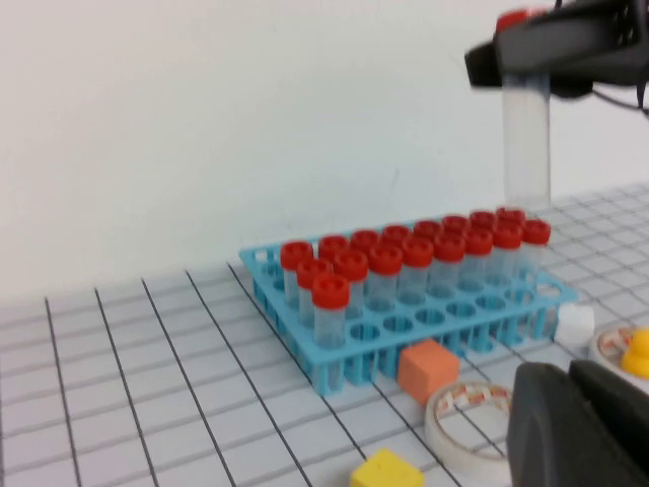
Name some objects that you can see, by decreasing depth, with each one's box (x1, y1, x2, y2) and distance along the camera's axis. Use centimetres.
white plastic object: [555, 303, 595, 347], 58.1 cm
white tape roll: [589, 327, 649, 394], 56.4 cm
white plastic object: [428, 259, 461, 297], 55.6 cm
blue tube rack: [239, 244, 578, 396], 54.8 cm
white plastic object: [398, 265, 430, 304], 54.2 cm
white plastic object: [283, 269, 299, 307], 53.2 cm
white plastic object: [366, 272, 398, 311], 52.9 cm
orange block: [398, 340, 459, 407], 49.7 cm
white plastic object: [314, 306, 345, 349], 47.7 cm
white tape roll: [425, 381, 512, 485], 43.4 cm

